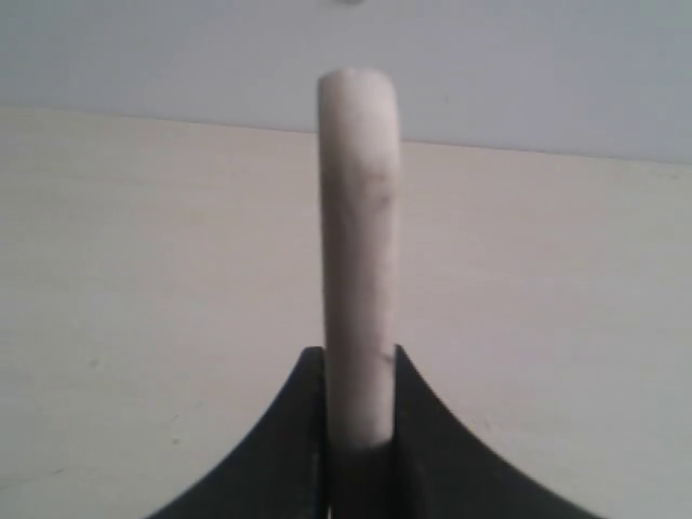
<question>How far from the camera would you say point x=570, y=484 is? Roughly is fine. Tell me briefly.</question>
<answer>Point x=570, y=484 sits about 27 centimeters away.</answer>
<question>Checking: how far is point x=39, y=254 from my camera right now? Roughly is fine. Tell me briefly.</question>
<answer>About 37 centimeters.</answer>
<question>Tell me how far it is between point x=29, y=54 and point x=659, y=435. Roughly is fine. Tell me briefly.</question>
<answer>Around 56 centimeters.</answer>
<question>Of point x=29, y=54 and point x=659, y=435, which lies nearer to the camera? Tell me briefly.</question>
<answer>Point x=659, y=435, it seems.</answer>
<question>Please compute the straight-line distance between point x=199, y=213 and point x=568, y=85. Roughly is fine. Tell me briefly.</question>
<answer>It's about 32 centimeters.</answer>
